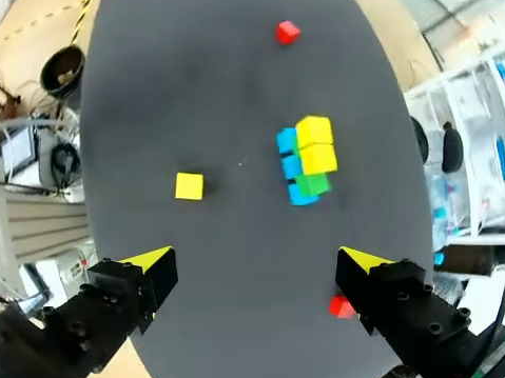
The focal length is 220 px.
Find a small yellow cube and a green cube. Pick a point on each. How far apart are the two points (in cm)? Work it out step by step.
Small yellow cube: pixel (317, 158), depth ≈ 24.4 cm
Green cube: pixel (311, 184), depth ≈ 27.0 cm
Difference in the image plane ≈ 3.1 cm
Depth difference = 27.0 - 24.4 = 2.6 cm
Distance = sqrt(difference in the image plane^2 + depth difference^2) = sqrt(3.1^2 + 2.6^2) = 4.0 cm
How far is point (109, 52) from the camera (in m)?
0.257
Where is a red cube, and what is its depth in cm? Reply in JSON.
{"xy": [287, 33], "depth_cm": 33.9}
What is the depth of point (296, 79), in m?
0.360
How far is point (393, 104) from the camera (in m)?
0.448
